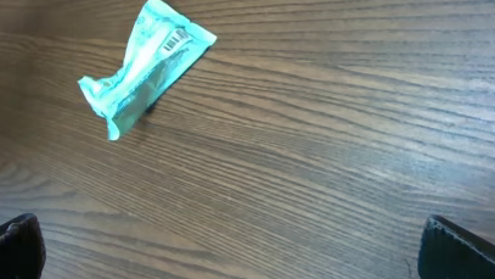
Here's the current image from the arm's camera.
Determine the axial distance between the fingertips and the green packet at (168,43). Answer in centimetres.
26
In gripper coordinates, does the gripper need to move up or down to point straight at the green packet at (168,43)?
down
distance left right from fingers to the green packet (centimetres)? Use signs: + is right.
-5
